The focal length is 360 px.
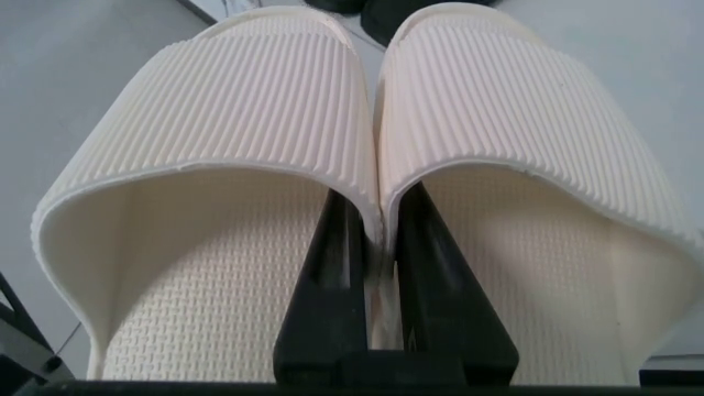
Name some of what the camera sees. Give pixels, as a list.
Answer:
- white slippers (363, 165)

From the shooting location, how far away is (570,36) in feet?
0.938
